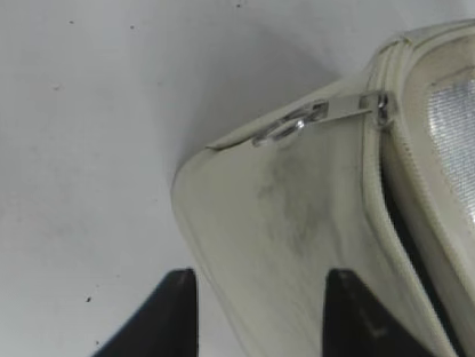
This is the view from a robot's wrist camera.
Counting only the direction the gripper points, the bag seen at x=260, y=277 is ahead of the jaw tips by 3.9 inches.
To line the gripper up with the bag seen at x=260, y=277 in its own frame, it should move 0.1 inches right and 2.1 inches down.
